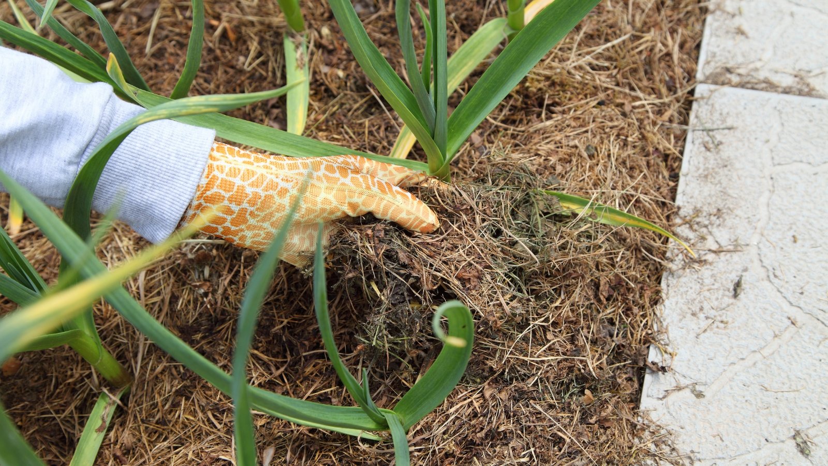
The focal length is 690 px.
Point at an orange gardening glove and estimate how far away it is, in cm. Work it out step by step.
Pixel: (323, 200)
Opposite edges: (194, 197), (425, 205)
Apparent size = √((425 - 194)² + (205 - 197)²) = 231 px
Physical size ≈ 16.6 cm
Depth = focal length × physical size / apparent size = 690 × 16.6 / 231 = 49.6 cm
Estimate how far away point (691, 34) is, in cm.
65.6
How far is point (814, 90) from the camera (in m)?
0.615
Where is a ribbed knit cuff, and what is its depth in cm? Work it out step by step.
Pixel: (149, 170)
Opposite edges: (143, 108), (152, 241)
Apparent size = √((152 - 143)² + (241 - 108)²) = 133 px
Physical size ≈ 9.0 cm
Depth = focal length × physical size / apparent size = 690 × 9.0 / 133 = 46.7 cm
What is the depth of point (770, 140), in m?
0.605
